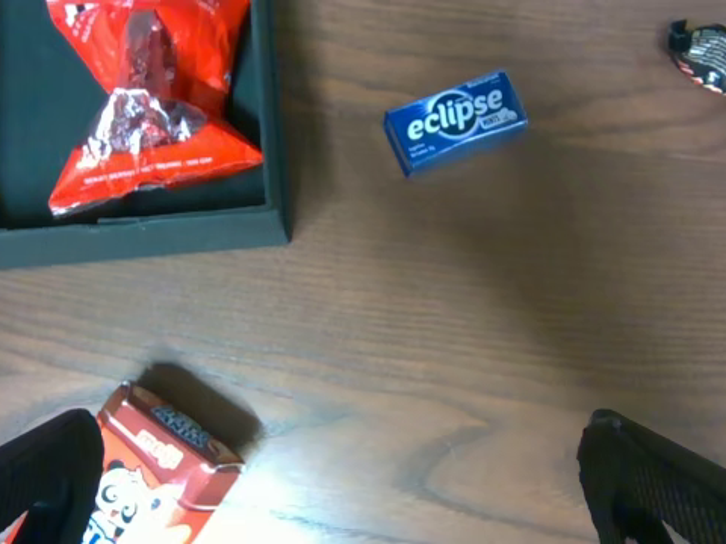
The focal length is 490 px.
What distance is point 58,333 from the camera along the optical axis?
0.273 metres

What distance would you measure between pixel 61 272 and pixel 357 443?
0.199 m

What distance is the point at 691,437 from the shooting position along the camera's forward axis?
29.5 cm

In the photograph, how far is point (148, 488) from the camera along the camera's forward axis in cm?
22.5

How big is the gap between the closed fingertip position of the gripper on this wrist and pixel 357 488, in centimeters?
20.0

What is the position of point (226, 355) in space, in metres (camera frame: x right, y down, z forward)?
(-0.079, 0.048, 0.279)

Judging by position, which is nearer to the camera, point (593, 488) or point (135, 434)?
point (593, 488)

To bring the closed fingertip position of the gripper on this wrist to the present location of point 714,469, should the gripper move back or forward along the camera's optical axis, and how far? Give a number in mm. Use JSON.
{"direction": "back", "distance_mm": 21}

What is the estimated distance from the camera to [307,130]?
0.998 feet

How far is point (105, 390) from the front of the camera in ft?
0.888

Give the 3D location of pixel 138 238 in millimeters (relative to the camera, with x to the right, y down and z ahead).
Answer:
(-110, -17, 235)

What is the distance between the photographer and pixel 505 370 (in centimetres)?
29.2

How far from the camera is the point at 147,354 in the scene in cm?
27.6

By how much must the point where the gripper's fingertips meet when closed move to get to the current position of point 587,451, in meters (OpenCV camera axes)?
(0.050, 0.001, 0.005)

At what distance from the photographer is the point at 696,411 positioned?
0.975 ft

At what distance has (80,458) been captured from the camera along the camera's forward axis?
0.083 m

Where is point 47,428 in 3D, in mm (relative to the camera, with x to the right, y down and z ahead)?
(-50, 25, 75)

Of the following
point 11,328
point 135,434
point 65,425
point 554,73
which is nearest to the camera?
point 65,425

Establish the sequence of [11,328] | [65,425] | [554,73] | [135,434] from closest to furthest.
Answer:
[65,425] < [135,434] < [11,328] < [554,73]

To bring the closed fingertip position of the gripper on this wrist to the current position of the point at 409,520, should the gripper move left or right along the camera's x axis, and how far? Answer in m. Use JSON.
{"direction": "right", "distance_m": 0.030}

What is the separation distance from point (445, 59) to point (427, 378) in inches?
7.97

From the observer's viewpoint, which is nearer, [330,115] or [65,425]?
[65,425]

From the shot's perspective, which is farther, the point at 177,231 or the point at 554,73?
the point at 554,73

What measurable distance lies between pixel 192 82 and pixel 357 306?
160mm

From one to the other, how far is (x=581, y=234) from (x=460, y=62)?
5.27 inches

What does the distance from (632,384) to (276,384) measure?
0.688ft

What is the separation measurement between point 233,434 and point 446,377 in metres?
0.126
